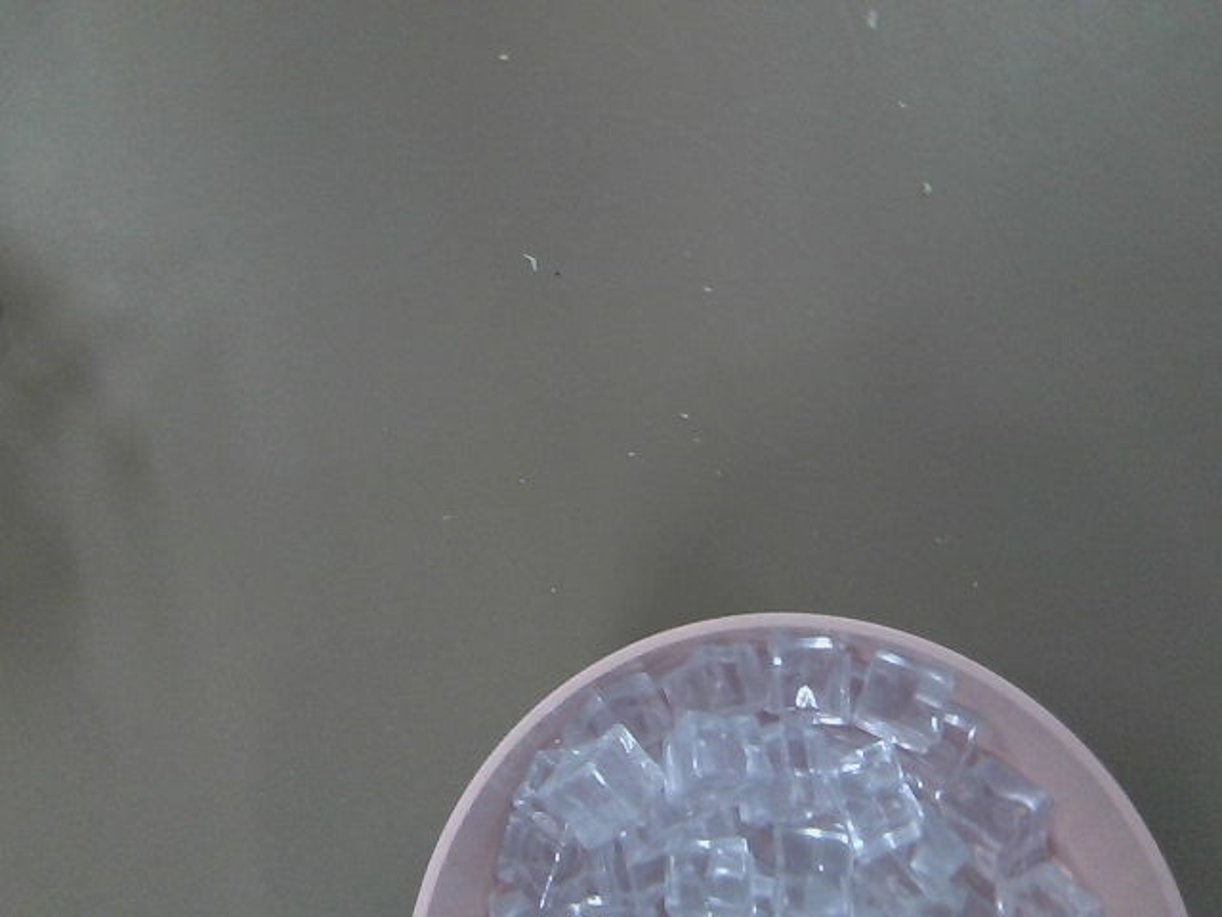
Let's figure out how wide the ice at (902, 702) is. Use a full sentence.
The width across the ice at (902, 702) works out to 2.2cm.
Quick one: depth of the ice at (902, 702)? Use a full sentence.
The camera is separated from the ice at (902, 702) by 24.3cm.
